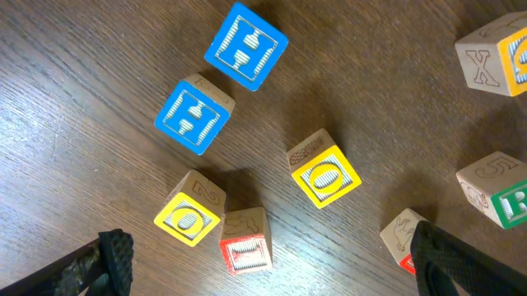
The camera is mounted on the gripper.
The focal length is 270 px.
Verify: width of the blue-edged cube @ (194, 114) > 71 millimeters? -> No.
